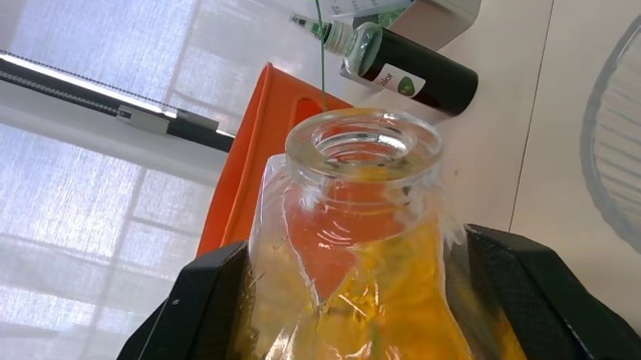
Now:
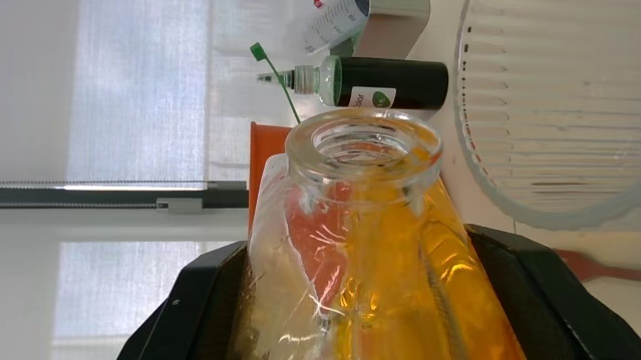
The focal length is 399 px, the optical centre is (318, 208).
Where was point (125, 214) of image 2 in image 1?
[76, 112]
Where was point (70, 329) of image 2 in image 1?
out of view
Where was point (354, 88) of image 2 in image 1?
[386, 65]
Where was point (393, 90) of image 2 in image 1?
[422, 81]
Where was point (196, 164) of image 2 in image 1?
[168, 84]
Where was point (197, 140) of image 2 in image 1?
[177, 59]
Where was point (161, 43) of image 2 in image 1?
out of view
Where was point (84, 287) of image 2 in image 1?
[5, 176]
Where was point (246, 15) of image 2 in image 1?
out of view
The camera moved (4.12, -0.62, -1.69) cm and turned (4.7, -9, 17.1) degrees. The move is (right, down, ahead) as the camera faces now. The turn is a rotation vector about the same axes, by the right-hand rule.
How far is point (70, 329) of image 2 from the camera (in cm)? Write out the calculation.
In image 1: out of view, so can't triangulate
Depth by eye: about 69.3 cm
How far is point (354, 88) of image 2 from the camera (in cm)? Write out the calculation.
In image 1: (386, 65)
Lens distortion: small
With the camera's turn undone = (386, 65) rotated by (-4.7, 9, -17.1) degrees = (408, 74)
Shift in x = 408 - 354 = 54 px
Pixels from centre = 408 - 318 = 90 px
Depth = (focal length * move right - pixels from centre * move ahead) / shift = (399 * 4.12 - 90 * (-1.69)) / 54 = (1643.88 - (-152.1)) / 54 = 1795.98 / 54 = 33.3 cm
